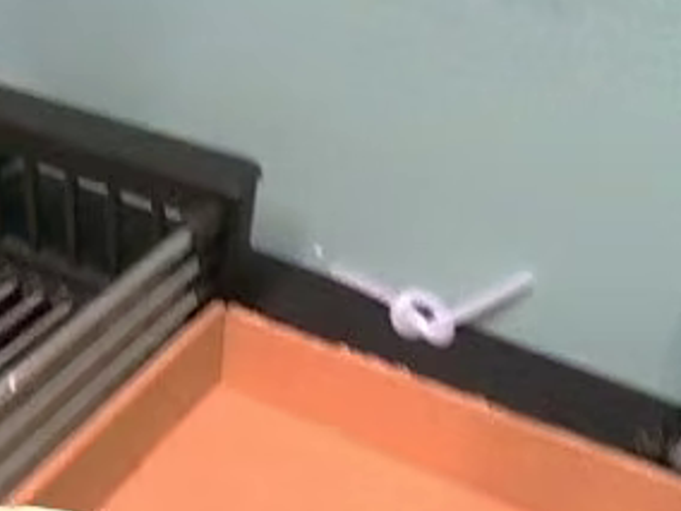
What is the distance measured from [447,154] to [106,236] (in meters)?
0.16

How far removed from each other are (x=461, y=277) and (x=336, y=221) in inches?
2.68

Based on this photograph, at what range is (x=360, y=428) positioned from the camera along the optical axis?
38.4 centimetres

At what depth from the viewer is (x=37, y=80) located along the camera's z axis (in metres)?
0.54

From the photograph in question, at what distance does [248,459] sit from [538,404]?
0.14 metres

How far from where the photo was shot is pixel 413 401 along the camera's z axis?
36.8cm

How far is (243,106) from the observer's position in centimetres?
48.3

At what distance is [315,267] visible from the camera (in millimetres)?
504

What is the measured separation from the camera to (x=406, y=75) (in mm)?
437

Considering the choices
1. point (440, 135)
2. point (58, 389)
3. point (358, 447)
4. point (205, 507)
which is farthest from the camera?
point (440, 135)

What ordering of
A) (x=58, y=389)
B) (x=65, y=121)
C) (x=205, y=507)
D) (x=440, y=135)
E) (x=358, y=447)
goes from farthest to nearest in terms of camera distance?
(x=440, y=135)
(x=65, y=121)
(x=358, y=447)
(x=205, y=507)
(x=58, y=389)

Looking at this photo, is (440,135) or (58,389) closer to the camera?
(58,389)

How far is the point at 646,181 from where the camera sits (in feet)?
1.34

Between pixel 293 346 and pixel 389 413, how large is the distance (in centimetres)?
4.7

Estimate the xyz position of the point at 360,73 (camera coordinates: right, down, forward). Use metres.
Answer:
(0.007, -0.081, 0.446)

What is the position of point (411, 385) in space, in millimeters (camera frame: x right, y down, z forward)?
(26, 50, 366)

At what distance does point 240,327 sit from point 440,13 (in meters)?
0.15

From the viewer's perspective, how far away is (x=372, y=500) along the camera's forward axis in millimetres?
359

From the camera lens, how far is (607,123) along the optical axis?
16.01 inches

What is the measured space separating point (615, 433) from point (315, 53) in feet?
0.70

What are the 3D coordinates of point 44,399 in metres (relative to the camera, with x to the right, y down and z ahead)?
(-0.094, 0.045, 0.290)

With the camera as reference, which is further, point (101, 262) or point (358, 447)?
point (101, 262)
